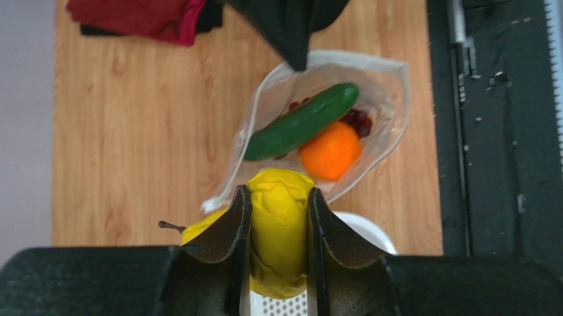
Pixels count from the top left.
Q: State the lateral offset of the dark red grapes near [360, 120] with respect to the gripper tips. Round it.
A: Probably 9 centimetres right.
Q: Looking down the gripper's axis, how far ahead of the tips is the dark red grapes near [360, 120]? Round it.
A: Around 19 centimetres forward.
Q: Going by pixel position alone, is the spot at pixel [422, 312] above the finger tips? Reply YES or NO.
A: NO.
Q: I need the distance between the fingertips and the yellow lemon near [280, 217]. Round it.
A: 3 centimetres, roughly.
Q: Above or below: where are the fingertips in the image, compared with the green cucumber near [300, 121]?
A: In the image, the fingertips are below the green cucumber near [300, 121].
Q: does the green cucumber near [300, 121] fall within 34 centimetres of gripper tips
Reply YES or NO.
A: YES.
